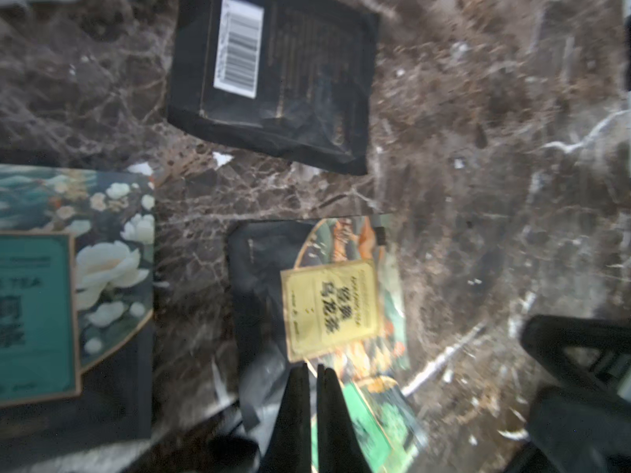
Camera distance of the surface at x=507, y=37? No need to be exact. Around 19 centimeters.
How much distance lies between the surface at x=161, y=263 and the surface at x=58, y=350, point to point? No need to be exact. They're about 4 centimeters apart.
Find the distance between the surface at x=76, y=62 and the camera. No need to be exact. I'd estimate 9 centimeters.
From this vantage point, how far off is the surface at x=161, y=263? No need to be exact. The camera is 10 centimeters from the surface at x=161, y=263.
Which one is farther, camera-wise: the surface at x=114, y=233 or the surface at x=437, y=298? That would be the surface at x=437, y=298.
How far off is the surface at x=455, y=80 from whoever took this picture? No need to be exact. It's roughly 17 centimeters from the lens.
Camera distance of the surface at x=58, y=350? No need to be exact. Its depth is about 9 centimeters.
